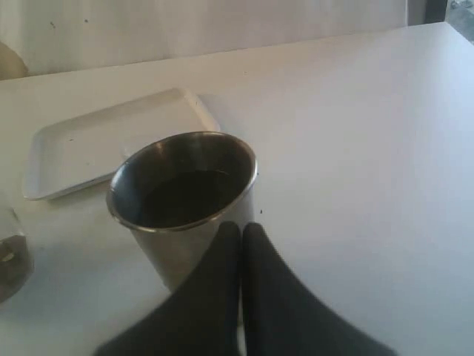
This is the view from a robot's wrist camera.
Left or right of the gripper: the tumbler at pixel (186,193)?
left

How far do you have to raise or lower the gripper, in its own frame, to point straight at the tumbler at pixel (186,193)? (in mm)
down: 38 mm

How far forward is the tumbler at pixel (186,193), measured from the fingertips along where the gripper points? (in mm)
137 mm

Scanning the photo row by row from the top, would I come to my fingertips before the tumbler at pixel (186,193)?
no

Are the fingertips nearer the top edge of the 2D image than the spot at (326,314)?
yes

